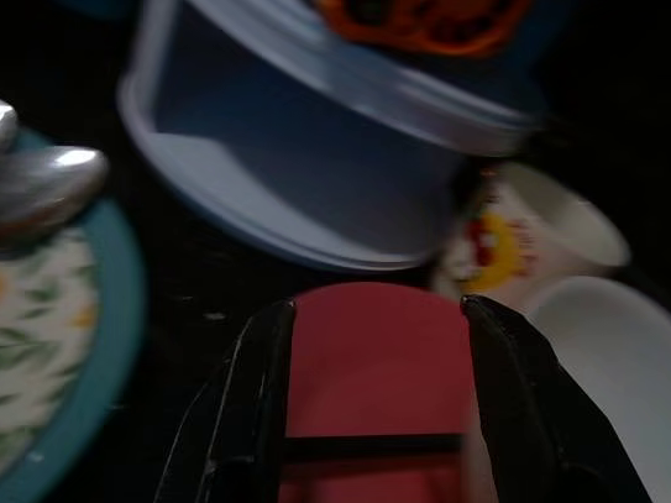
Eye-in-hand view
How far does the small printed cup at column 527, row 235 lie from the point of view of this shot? 25.4 centimeters
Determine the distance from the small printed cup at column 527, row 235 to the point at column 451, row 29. 10.9 centimeters
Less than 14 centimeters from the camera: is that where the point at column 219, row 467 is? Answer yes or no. Yes
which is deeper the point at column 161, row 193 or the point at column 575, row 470 The point at column 161, row 193
